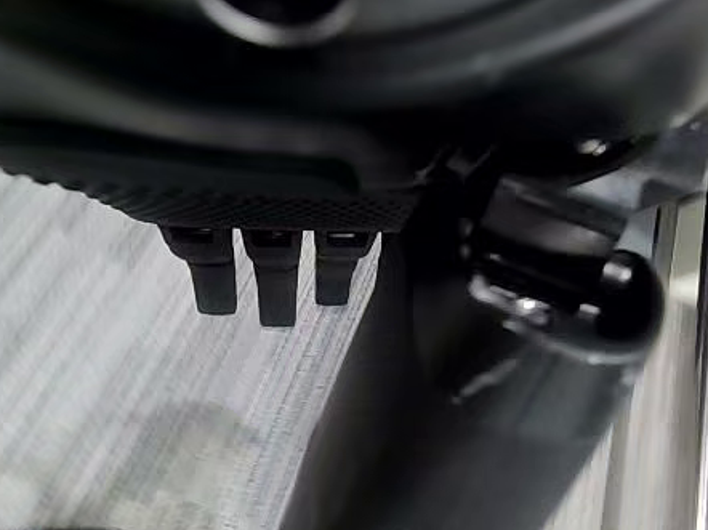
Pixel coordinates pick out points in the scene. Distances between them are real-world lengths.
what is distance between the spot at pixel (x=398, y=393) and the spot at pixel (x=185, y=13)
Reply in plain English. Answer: From the spot at pixel (x=398, y=393) to the spot at pixel (x=185, y=13) it is 0.058 meters.
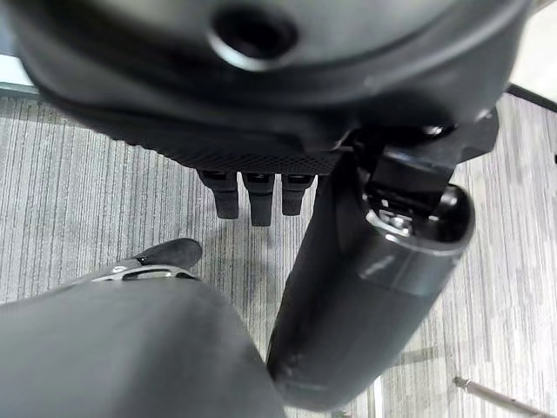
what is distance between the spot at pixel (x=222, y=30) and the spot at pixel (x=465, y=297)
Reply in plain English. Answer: From the spot at pixel (x=222, y=30) to the spot at pixel (x=465, y=297) it is 1.010 meters.
